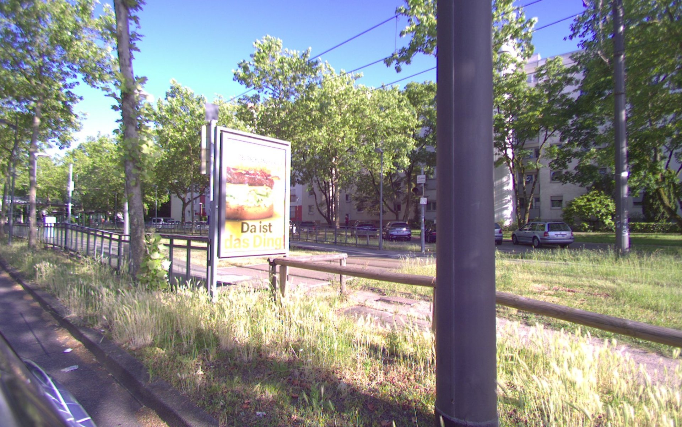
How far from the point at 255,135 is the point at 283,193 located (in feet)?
3.50

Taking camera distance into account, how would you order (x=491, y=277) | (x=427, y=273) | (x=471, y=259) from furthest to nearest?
(x=471, y=259) → (x=427, y=273) → (x=491, y=277)

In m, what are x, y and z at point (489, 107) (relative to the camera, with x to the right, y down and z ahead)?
(0.83, -0.55, 1.91)

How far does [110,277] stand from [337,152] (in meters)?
25.8

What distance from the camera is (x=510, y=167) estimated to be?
3187 cm

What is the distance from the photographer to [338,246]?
59.0 ft

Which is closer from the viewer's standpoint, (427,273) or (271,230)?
(271,230)

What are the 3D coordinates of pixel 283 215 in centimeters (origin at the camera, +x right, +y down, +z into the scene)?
(-91, 6, 618)

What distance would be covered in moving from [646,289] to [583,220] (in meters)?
31.3

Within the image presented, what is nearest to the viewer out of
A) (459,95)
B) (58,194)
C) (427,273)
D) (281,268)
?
(459,95)

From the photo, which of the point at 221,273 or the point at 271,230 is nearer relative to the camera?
the point at 271,230

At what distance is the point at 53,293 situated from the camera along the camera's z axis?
6.56 metres

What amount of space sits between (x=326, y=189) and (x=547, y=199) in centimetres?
2552

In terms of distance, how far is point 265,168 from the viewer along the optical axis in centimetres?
596

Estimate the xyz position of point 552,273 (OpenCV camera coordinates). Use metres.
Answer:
(5.64, 1.55, 9.23)

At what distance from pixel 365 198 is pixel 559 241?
2740 cm

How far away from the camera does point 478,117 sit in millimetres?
1943

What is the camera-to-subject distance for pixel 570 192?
121 feet

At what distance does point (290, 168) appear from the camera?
6337 mm

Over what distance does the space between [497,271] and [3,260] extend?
619 inches

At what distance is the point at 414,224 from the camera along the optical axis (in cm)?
4472

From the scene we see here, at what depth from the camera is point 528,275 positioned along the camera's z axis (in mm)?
8653

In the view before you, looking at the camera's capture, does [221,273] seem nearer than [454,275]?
No
